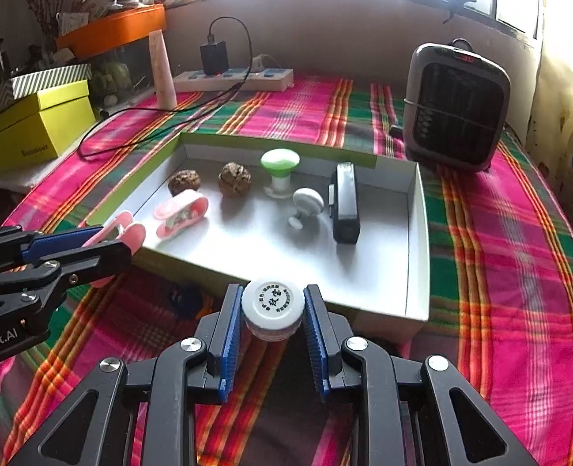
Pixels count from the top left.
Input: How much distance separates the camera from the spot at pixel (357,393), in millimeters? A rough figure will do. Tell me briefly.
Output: It's 67 millimeters away.
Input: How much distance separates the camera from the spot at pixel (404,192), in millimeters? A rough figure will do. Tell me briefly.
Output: It's 232 millimeters away.
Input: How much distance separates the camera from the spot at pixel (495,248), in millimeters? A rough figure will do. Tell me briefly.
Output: It's 187 millimeters away.
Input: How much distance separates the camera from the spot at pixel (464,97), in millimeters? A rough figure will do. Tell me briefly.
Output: It's 203 millimeters away.
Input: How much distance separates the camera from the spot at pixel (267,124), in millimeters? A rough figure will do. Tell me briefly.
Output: It's 331 millimeters away.
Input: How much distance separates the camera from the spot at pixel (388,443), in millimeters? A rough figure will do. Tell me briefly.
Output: It's 43 millimeters away.
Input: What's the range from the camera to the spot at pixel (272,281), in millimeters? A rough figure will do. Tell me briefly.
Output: It's 114 millimeters away.
